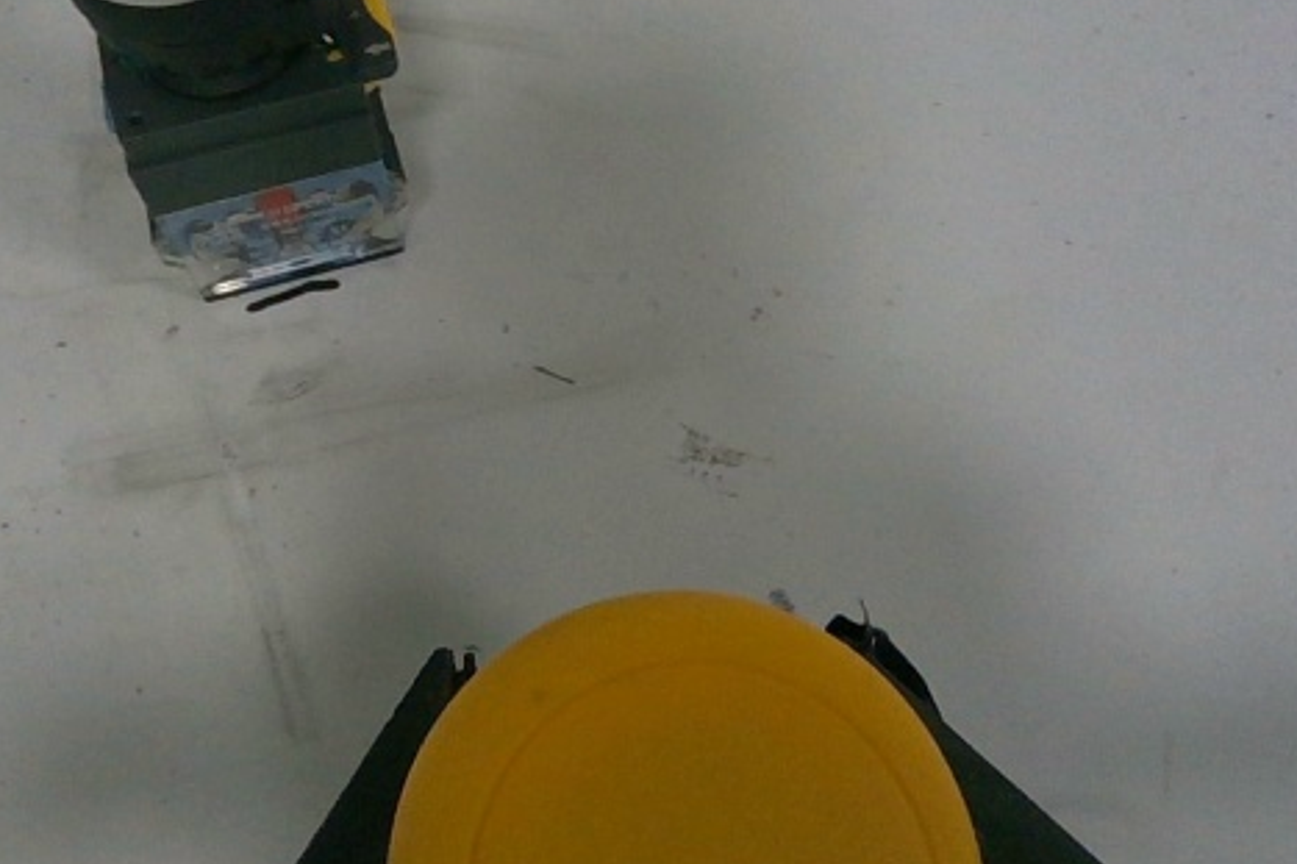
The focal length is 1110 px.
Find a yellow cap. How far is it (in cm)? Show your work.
Location: (681, 845)
Edge pixels: (395, 830), (970, 830)
Size in pixels = 970 - 395 = 575 px
Actual size: about 3.7 cm
Depth = focal length * actual size / size in pixels = 1110 * 3.7 / 575 = 7.1 cm
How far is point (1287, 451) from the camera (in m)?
0.156
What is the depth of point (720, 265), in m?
0.169
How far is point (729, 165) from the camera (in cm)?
17.6
